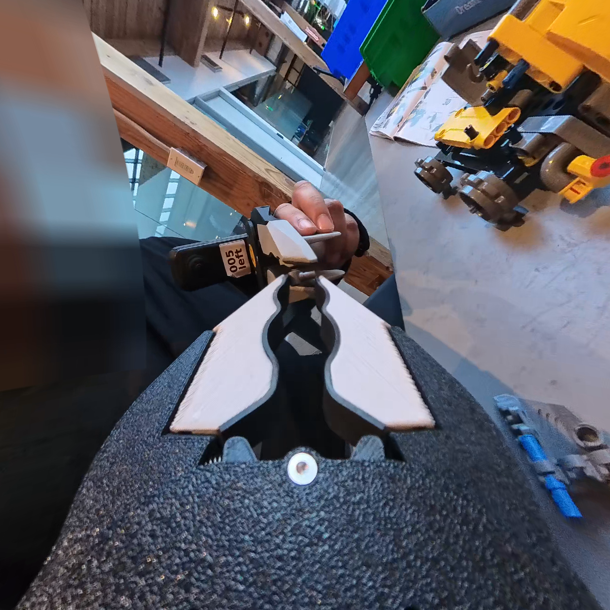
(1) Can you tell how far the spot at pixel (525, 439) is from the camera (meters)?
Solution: Roughly 0.095 m.
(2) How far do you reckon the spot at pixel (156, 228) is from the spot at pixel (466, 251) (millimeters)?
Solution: Roughly 4402 mm.
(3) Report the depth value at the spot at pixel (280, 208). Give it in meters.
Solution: Roughly 0.221 m.
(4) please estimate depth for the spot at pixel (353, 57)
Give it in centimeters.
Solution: Roughly 73.8 cm.
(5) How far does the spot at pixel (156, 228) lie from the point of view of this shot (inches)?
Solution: Roughly 148.5 in.
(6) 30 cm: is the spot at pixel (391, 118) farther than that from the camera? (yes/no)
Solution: Yes.
